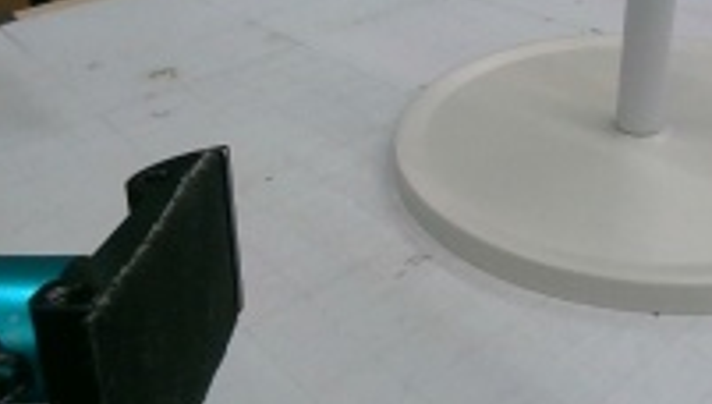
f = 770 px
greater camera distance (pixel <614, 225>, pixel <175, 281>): pixel <614, 225>
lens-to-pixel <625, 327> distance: 23.5 cm
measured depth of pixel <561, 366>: 22.6 cm
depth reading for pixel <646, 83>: 29.8 cm
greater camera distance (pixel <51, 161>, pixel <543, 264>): pixel <51, 161>
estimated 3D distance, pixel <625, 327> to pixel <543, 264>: 3.2 cm
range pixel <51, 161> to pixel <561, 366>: 26.2 cm
